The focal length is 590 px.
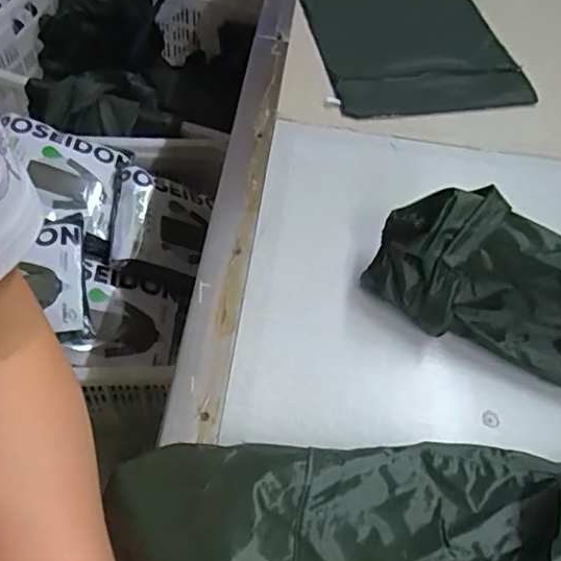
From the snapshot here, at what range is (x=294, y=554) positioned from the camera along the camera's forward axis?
15.49 inches

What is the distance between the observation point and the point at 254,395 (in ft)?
1.69

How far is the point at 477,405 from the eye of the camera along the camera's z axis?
0.54 metres

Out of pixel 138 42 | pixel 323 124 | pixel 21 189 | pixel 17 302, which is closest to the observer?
pixel 21 189

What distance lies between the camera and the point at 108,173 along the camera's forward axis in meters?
1.17

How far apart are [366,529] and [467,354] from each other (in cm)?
21.9

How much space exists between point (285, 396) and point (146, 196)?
715 millimetres

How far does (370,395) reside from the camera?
1.750ft

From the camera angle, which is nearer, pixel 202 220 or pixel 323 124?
pixel 323 124

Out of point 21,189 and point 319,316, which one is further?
point 319,316

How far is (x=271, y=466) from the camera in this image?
1.397ft

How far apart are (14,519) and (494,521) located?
33.7 centimetres

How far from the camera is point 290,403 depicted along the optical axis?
517 millimetres

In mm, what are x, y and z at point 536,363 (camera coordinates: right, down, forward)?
(224, 73, 525)

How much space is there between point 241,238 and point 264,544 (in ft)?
1.10

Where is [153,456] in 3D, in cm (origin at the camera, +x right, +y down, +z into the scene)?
(-9.8, 13.6, 44.5)

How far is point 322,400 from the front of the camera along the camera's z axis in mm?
523

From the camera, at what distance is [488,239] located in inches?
21.09

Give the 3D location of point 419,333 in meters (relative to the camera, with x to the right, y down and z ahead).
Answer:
(0.134, 0.051, 0.572)

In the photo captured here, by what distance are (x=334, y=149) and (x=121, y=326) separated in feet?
1.84

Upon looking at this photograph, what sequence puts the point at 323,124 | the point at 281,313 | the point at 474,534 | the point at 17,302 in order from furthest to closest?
the point at 323,124 → the point at 281,313 → the point at 474,534 → the point at 17,302

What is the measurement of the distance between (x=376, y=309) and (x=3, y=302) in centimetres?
36.7

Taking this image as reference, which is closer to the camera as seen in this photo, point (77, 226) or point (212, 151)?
point (77, 226)
